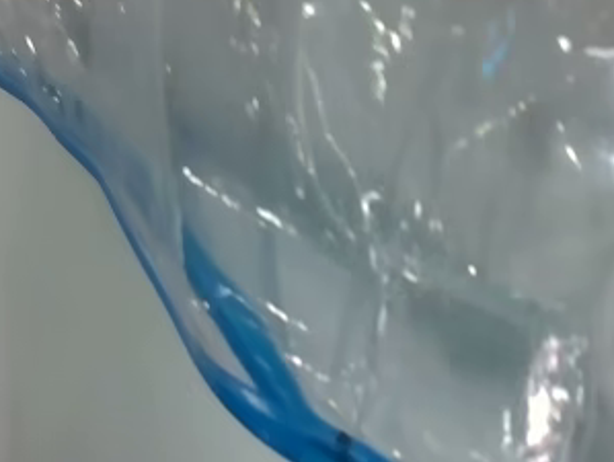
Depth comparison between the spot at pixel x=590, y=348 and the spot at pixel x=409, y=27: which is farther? the spot at pixel x=409, y=27
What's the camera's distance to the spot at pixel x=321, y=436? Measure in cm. 18.7 cm
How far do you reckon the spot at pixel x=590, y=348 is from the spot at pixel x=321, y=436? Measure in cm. 4.2 cm
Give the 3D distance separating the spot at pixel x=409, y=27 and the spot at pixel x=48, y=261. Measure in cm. 26.1 cm
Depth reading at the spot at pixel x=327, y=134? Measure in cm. 23.9 cm
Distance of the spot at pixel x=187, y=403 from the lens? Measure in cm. 32.5 cm
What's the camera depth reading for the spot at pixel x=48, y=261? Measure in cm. 44.9 cm
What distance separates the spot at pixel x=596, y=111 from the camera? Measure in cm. 17.5 cm
